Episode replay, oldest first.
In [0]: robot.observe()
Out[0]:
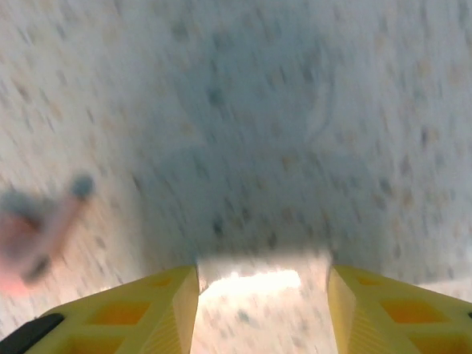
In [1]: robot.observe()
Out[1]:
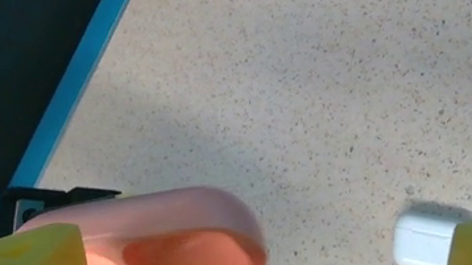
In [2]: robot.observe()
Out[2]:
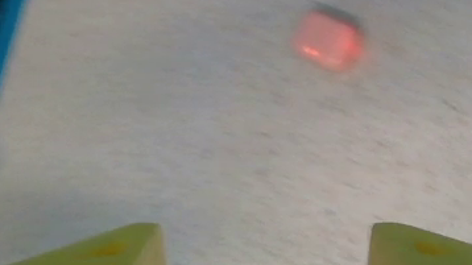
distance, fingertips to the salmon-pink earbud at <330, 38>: 35 centimetres.
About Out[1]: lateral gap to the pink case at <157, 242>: Left by 2 centimetres.
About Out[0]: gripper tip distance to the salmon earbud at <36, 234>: 7 centimetres.
